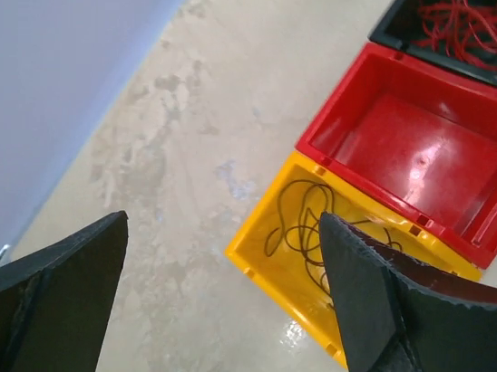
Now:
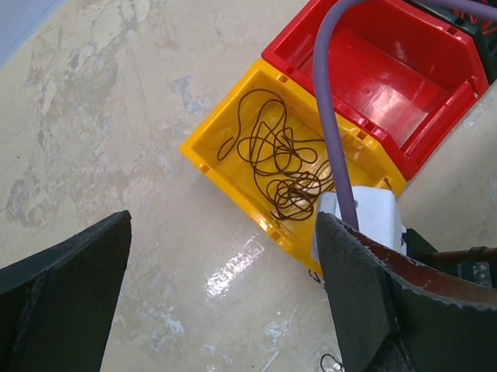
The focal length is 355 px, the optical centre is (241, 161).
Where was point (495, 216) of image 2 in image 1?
out of view
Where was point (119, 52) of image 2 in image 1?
[165, 142]
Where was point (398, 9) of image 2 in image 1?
[439, 80]
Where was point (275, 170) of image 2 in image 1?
hidden
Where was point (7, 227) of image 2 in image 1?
hidden
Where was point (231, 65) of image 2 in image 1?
[272, 146]
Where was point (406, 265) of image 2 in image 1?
on the gripper
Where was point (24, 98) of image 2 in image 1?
[89, 194]
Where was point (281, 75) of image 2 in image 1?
[318, 167]
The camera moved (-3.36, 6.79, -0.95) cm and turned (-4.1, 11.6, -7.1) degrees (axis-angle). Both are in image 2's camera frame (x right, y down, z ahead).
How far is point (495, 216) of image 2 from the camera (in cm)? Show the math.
In image 1: out of view, so can't triangulate
Depth ≈ 33.4 cm
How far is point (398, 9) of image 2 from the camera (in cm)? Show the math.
In image 1: (439, 80)
Lens distortion: small
Without the rotation = (439, 80) rotated by (4.1, -11.6, 7.1) degrees = (365, 80)
Shift in y = 80 - 9 = 71 px
Pixels from centre = 80 - 161 = -81 px
Depth = (focal length * move down - pixels from centre * move ahead) / shift = (355 * 6.79 - (-81) * (-0.95)) / 71 = (2410.45 - 76.95) / 71 = 2333.5 / 71 = 32.9 cm
